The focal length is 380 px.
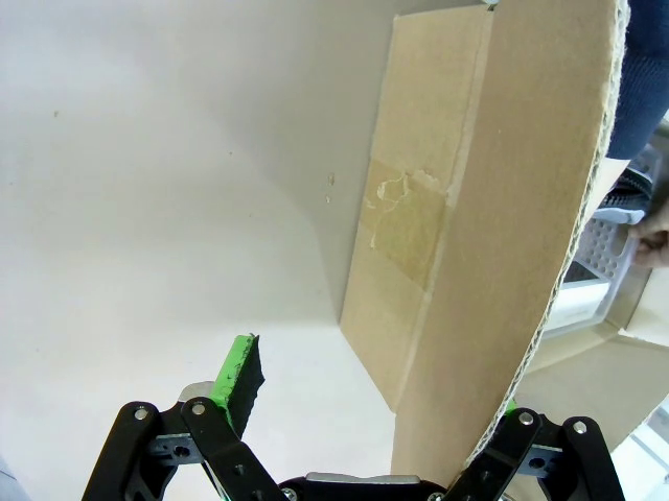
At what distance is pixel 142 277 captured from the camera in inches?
9.52

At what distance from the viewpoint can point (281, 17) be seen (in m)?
0.203

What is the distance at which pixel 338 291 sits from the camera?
309 millimetres

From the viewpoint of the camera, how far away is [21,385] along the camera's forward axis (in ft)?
0.758

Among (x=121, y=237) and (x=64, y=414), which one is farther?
(x=64, y=414)

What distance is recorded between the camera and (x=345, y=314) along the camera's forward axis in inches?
12.21

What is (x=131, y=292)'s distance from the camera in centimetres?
24.3

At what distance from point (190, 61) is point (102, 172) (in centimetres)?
8.8

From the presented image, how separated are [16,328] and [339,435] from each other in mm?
345

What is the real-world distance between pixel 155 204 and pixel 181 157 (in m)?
0.035

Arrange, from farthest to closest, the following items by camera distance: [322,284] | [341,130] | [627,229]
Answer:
[627,229] > [322,284] > [341,130]

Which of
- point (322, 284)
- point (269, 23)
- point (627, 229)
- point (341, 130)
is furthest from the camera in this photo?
point (627, 229)

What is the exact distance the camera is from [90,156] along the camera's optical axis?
196 millimetres

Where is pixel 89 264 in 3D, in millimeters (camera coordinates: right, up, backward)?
(-169, -6, -222)

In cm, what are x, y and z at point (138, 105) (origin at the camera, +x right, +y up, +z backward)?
(-11.9, 9.1, -19.6)

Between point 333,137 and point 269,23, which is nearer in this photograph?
point 269,23

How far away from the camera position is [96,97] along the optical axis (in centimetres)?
18.3

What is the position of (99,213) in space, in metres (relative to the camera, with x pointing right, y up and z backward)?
(-0.153, 0.028, -0.213)

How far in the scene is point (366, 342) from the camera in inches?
10.59

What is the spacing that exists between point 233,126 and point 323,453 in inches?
14.39

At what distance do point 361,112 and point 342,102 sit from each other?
0.016 metres

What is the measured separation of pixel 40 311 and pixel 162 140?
0.159 m
